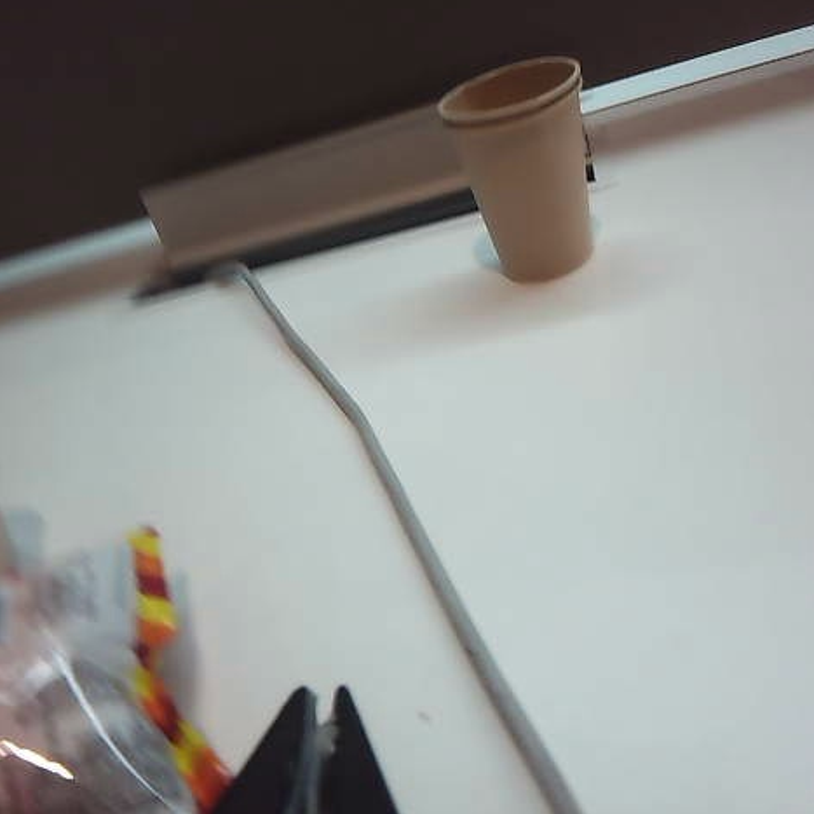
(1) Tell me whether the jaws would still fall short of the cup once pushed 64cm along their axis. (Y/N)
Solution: N
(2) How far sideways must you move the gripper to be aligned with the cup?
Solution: Close to 6.7cm to the right.
